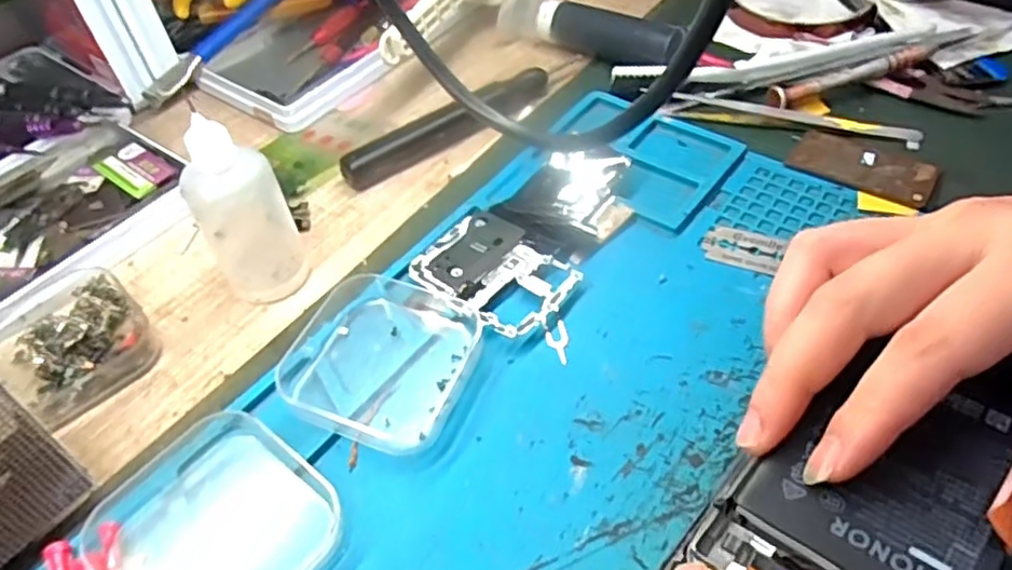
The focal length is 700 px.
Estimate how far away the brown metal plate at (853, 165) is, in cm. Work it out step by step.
Endpoints: (796, 143), (935, 190)
True size ≈ 6.7 cm
Size in pixels = √((935 − 796)² + (190 − 143)²) = 147 px
Depth = focal length × true size ÷ size in pixels = 700 × 6.7 ÷ 147 = 31.9 cm
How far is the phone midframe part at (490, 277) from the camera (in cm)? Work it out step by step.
Endpoints: (408, 270), (568, 361)
True size ≈ 7.6 cm
Size in pixels = √((568 − 408)² + (361 − 270)²) = 184 px
Depth = focal length × true size ÷ size in pixels = 700 × 7.6 ÷ 184 = 28.9 cm
